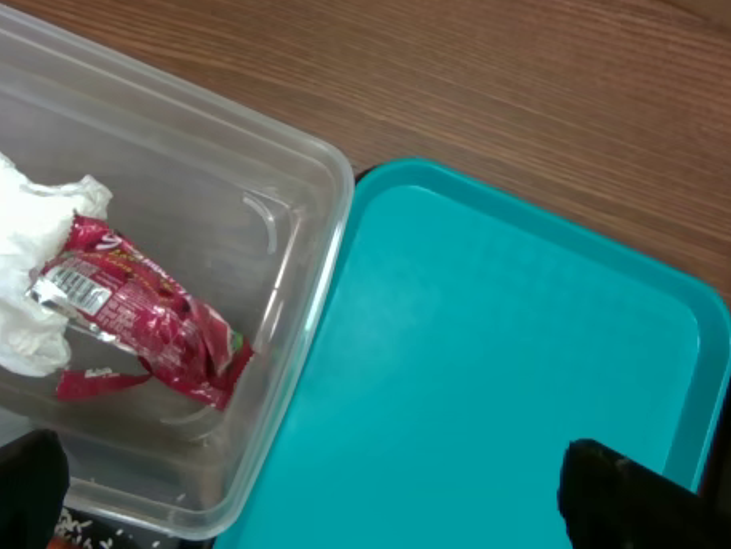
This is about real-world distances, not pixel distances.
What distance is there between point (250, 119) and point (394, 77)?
15.8cm

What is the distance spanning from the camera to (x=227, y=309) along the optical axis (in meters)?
0.319

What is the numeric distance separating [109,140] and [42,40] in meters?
0.098

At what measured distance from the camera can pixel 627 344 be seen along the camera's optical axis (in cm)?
39.0

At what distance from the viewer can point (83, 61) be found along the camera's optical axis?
21.4 centimetres

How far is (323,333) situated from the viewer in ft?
1.097

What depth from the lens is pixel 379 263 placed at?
1.132ft

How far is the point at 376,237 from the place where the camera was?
345mm

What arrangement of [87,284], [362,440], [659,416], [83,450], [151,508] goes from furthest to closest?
[659,416] → [362,440] → [83,450] → [87,284] → [151,508]

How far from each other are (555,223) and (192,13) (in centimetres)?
27.7

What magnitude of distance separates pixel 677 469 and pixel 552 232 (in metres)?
0.191

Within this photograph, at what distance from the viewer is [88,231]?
0.231m

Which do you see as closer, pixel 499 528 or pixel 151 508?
pixel 151 508

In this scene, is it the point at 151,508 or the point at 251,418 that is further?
the point at 251,418

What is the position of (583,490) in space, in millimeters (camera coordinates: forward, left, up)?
(92, -37, -37)

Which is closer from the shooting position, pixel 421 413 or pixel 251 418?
pixel 251 418

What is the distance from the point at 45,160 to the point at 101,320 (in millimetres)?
122

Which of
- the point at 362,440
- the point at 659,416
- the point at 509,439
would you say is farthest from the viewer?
the point at 659,416

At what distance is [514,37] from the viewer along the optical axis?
38.0 cm

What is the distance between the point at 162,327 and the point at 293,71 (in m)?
0.189

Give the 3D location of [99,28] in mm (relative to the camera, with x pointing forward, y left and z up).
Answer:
(310, 166, 155)

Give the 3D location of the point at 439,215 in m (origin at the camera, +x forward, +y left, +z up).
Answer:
(0.356, -0.048, 0.040)

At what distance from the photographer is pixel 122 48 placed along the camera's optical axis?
0.313m
